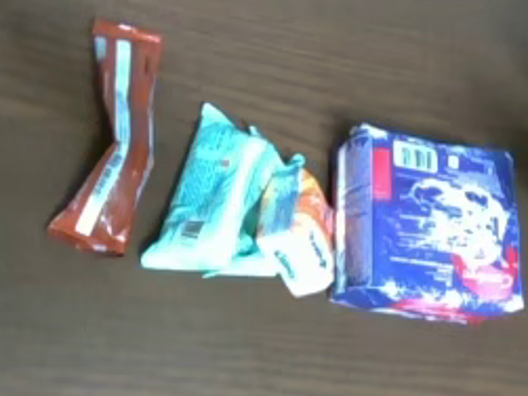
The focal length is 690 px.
The purple box at (428, 207) doesn't move. Which way, right or left, does the orange-and-white packet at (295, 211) need to travel in the image to reach it?
A) right
B) left
Answer: A)
Does the orange-and-white packet span more than 30 millimetres in width?
A) No
B) Yes
Answer: B)
